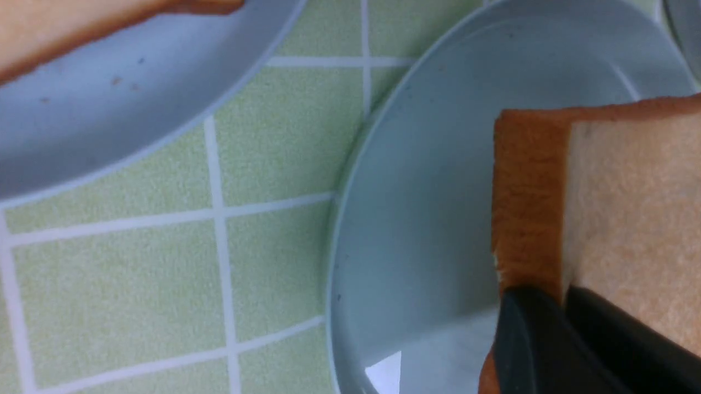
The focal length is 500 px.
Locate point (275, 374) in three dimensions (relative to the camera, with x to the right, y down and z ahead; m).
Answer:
(-0.023, 0.054, 0.151)

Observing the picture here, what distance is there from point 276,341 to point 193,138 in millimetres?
64

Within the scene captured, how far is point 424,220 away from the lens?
166 mm

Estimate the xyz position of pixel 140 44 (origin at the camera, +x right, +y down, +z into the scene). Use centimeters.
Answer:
(-4.9, -3.5, 11.7)

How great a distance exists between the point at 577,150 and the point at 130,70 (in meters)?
0.10

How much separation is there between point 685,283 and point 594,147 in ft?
0.21

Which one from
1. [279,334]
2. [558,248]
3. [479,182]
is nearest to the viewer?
[558,248]

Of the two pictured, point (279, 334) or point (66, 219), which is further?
point (279, 334)

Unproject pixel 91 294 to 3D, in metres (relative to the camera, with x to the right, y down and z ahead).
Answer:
(-0.063, 0.024, 0.123)

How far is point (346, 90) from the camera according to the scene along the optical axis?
0.15 m

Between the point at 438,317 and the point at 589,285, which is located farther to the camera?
the point at 438,317

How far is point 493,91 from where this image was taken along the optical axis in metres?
0.17

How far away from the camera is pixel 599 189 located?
0.11m

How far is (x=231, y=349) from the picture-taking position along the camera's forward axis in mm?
143

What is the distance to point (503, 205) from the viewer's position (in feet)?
0.37

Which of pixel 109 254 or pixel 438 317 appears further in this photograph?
pixel 438 317

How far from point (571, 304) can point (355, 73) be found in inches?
3.38

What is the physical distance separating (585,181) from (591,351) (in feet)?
0.12

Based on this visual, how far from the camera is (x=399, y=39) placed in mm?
153

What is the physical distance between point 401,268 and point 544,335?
0.07 m

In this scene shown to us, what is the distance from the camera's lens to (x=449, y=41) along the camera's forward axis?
151 millimetres

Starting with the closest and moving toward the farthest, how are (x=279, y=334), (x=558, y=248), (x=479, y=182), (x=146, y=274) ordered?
(x=558, y=248), (x=146, y=274), (x=279, y=334), (x=479, y=182)

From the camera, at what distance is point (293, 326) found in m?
0.15
